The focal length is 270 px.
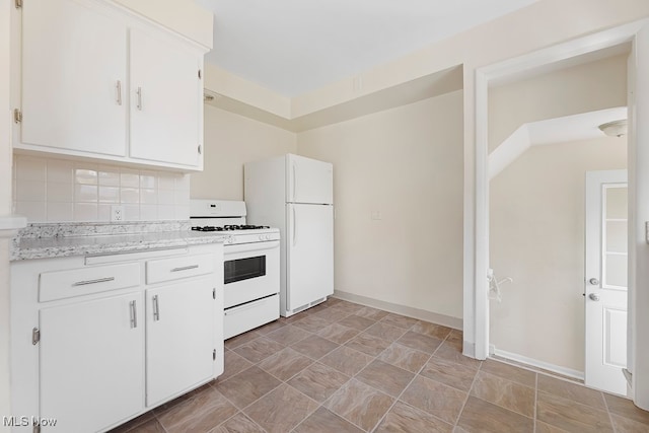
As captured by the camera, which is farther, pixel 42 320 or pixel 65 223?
pixel 65 223

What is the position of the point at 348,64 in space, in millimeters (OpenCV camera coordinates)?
(231, -1476, 2623)

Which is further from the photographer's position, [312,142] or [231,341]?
[312,142]

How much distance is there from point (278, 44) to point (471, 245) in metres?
2.29

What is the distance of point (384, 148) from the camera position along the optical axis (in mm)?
3107

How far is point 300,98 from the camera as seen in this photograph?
327 centimetres

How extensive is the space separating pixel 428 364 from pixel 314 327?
106 centimetres

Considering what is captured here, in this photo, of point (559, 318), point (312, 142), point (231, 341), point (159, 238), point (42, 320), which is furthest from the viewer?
point (312, 142)

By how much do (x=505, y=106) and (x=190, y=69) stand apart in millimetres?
2439

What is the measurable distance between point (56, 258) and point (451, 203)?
283 centimetres

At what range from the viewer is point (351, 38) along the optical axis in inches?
88.3

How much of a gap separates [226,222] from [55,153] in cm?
159

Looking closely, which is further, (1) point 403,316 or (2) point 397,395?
(1) point 403,316

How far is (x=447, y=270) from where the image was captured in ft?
8.75

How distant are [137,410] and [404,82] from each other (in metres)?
2.97

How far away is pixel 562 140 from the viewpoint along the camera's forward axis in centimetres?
276

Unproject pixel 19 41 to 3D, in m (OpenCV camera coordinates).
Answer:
(-1.49, -0.86, 1.32)

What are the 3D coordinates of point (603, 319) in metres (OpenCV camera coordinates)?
(2.61, 0.97, 2.53)

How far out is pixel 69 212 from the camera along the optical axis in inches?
66.6

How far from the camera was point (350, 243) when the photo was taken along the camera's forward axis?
341 cm

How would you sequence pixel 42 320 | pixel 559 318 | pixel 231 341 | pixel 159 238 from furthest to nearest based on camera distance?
1. pixel 559 318
2. pixel 231 341
3. pixel 159 238
4. pixel 42 320

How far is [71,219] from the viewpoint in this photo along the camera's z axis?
170cm

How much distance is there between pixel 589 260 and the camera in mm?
2574
